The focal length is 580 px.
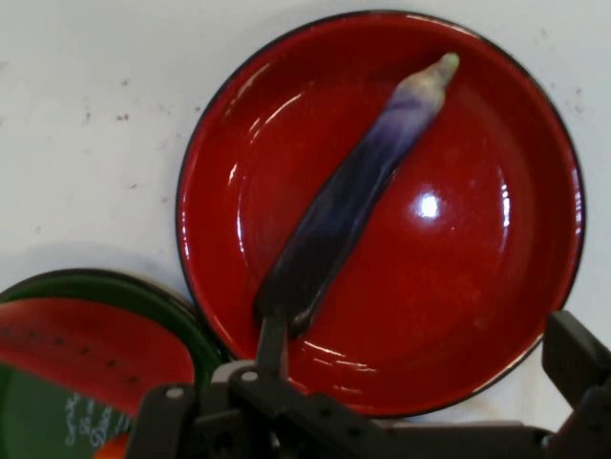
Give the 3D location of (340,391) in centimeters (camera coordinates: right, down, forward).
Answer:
(2.1, 10.1, 36.1)

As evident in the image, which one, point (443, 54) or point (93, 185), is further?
point (93, 185)

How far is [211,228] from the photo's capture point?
1.256ft

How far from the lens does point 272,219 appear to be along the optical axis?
39.1 centimetres

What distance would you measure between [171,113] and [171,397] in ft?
1.029

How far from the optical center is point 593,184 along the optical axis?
1.196ft

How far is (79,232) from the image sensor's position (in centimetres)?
41.1

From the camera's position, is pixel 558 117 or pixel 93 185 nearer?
pixel 558 117

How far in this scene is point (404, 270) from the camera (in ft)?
1.236

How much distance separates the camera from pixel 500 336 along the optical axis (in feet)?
1.154

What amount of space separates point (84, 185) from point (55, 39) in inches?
4.22

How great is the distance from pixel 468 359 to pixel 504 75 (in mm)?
173

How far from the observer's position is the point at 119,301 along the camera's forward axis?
0.378 metres

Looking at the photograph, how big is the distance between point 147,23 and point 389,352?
27.9cm

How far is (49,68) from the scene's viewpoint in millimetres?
417

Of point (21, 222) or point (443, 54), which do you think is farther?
point (21, 222)

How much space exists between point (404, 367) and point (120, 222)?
217mm

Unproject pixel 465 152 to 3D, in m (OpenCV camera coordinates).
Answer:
(0.102, -0.049, 0.373)

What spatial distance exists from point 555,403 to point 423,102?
204 millimetres

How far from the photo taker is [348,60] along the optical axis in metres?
0.375

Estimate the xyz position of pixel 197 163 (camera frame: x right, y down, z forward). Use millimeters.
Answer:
(-69, -41, 368)
